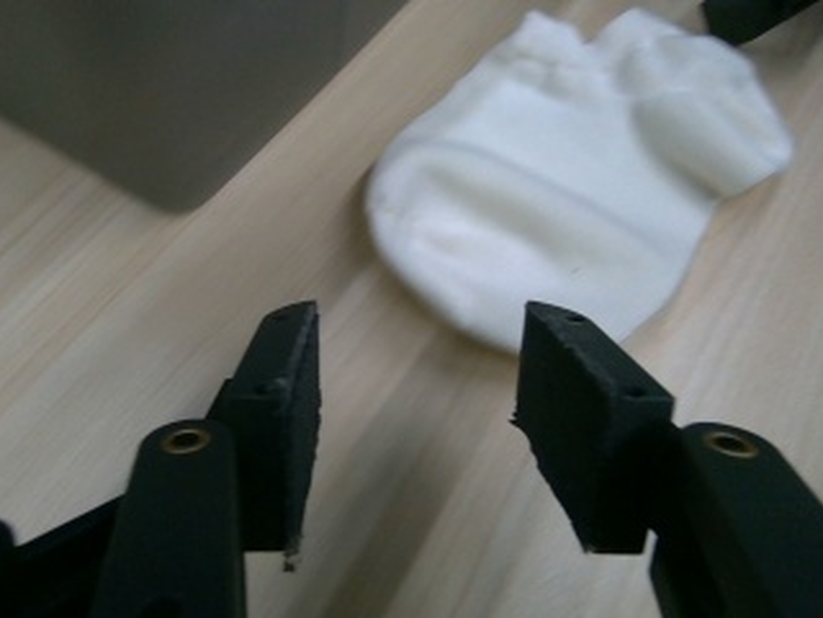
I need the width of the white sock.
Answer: Around 8.7 cm across.
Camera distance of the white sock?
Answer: 14.6 cm from the camera.
